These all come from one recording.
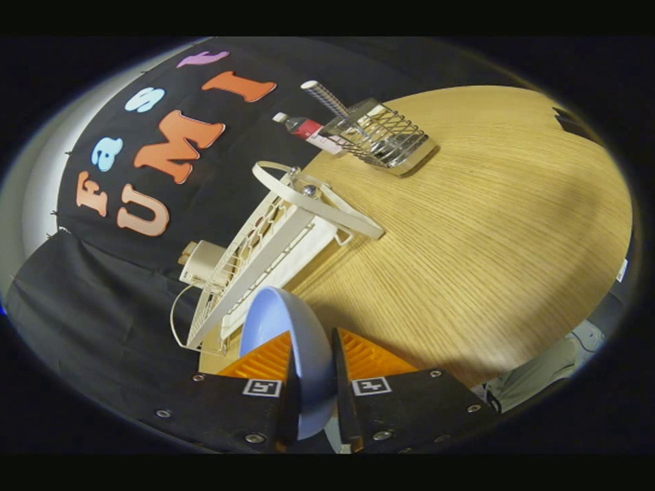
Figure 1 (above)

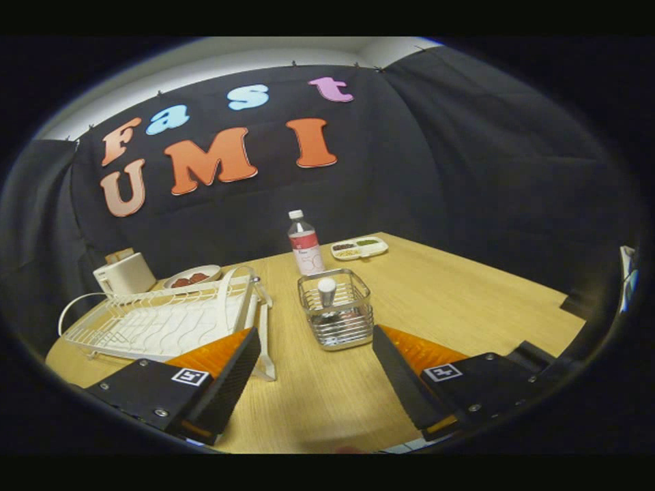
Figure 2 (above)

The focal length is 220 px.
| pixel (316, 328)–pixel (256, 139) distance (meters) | 0.748 |
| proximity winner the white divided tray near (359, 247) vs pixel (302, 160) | white divided tray near (359, 247) |
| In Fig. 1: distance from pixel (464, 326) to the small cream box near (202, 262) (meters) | 0.709 |
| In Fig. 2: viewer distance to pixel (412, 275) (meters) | 0.429 |
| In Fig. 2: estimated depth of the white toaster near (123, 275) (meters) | 0.460 |
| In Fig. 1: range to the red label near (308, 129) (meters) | 0.421 |
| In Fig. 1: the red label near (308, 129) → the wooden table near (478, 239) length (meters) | 0.433 |
